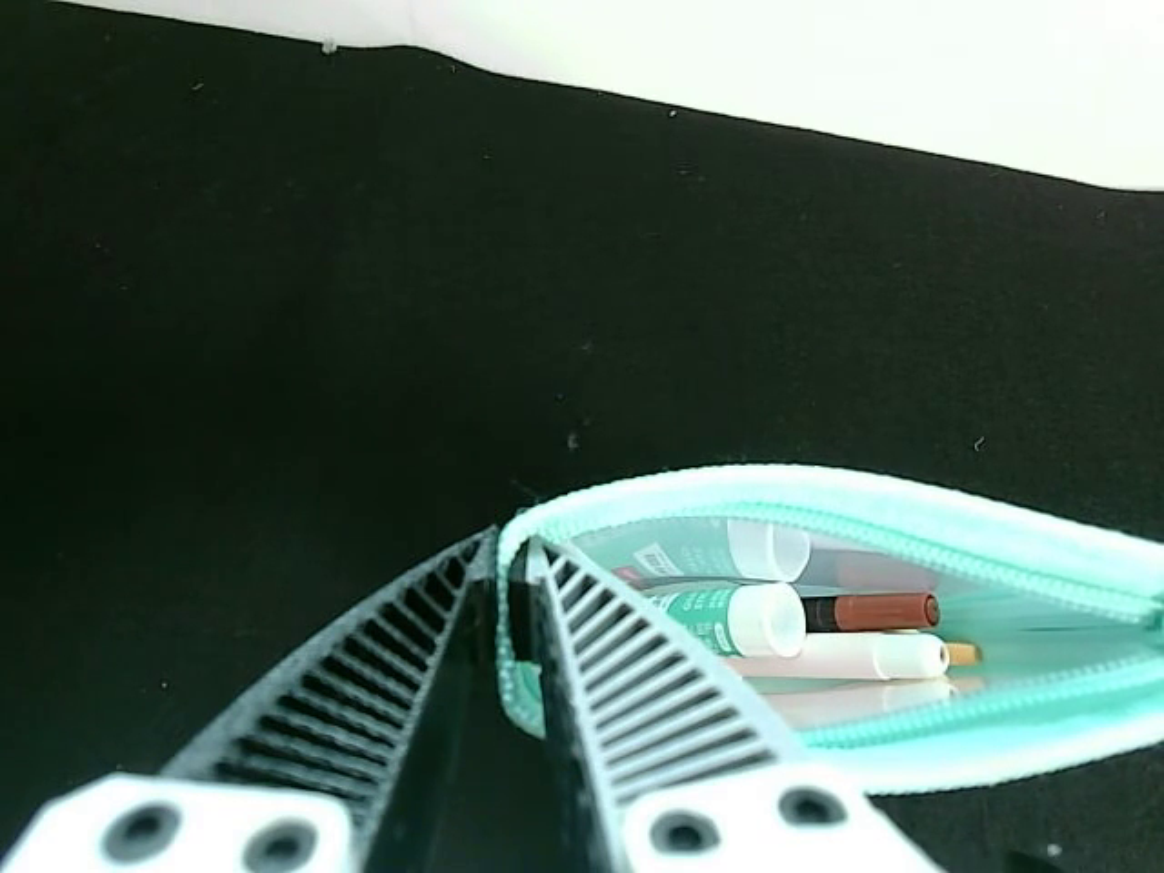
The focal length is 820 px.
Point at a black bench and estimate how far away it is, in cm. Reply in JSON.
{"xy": [366, 273], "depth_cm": 26.8}
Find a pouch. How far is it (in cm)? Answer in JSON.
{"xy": [1019, 528], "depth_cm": 14.6}
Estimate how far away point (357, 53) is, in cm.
27.7
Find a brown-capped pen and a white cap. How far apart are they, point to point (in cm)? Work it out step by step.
Brown-capped pen: pixel (873, 610), depth ≈ 17.2 cm
White cap: pixel (772, 621), depth ≈ 16.7 cm
Gap in the image plane ≈ 2.2 cm
Depth gap = 17.2 − 16.7 = 0.5 cm
Distance = √(gap in the image plane² + depth gap²) = √(2.2² + 0.5²) = 2.3 cm
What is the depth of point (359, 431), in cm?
26.0
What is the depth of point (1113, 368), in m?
0.290
